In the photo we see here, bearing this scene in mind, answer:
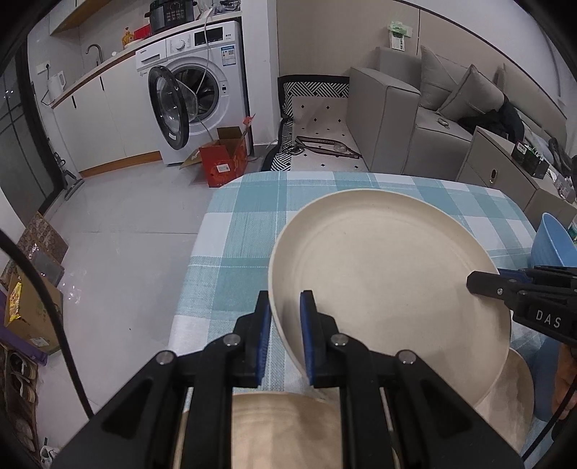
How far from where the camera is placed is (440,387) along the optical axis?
45 millimetres

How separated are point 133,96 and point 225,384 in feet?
5.34

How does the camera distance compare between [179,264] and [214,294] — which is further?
[179,264]

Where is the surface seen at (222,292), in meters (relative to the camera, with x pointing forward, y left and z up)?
(0.220, 0.067, -0.055)

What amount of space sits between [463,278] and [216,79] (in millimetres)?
1241

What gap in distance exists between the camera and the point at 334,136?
1446mm

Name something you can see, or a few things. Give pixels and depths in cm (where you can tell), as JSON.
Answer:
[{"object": "large cream plate", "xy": [390, 289], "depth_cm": 15.4}, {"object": "checked table", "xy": [238, 253], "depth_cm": 25.3}, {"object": "washing machine", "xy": [202, 90], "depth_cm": 92.6}, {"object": "grey sofa", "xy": [415, 119], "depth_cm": 80.1}, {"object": "blue bowl", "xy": [552, 245]}, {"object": "red box", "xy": [224, 162], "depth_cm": 97.9}]

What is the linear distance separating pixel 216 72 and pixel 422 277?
3.983 feet

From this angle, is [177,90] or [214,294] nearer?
[214,294]

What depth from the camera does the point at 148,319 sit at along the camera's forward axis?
0.64m

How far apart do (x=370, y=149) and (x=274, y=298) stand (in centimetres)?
113.0

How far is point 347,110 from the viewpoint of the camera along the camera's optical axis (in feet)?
4.75

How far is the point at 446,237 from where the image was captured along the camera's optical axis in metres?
0.17

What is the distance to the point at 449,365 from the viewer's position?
4.24 inches

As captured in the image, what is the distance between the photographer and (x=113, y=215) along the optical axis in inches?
39.65

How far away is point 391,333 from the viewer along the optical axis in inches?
5.24

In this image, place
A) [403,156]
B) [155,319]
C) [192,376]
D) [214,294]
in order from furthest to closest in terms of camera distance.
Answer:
[403,156] > [155,319] > [214,294] > [192,376]

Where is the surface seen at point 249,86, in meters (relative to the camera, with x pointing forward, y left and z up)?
(0.952, 0.195, 0.810)
